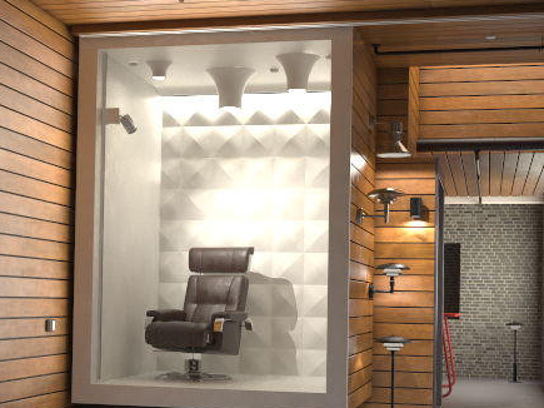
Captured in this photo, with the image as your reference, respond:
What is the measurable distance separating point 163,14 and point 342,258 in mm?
2092

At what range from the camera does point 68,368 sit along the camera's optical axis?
799 centimetres

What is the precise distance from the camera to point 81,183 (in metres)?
8.08

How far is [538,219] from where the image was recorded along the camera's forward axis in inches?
661

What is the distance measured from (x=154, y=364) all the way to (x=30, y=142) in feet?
9.38

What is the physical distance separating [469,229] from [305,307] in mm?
8063

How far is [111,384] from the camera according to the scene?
791 centimetres

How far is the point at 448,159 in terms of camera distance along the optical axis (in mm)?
11107

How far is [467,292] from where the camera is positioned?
55.4 ft

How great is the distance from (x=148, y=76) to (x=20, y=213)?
7.66ft

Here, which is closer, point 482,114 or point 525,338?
point 482,114

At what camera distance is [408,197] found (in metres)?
9.35

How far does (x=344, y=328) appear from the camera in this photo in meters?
7.63

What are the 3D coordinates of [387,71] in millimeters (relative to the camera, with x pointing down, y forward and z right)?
(-1104, 9482, 961)

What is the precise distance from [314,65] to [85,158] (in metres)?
1.94

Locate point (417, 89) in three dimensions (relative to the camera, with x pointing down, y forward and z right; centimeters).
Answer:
(-106, 1047, 134)

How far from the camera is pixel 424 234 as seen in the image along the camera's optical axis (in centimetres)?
930

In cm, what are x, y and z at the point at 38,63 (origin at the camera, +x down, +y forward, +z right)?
(-96, 751, -159)

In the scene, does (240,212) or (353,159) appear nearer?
(353,159)

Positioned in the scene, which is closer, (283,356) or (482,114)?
(283,356)

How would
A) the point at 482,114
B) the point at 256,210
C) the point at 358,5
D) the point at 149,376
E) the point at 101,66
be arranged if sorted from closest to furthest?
the point at 358,5 → the point at 101,66 → the point at 149,376 → the point at 256,210 → the point at 482,114

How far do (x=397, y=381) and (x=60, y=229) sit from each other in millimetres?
3168

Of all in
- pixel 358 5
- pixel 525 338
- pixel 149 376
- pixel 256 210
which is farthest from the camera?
pixel 525 338
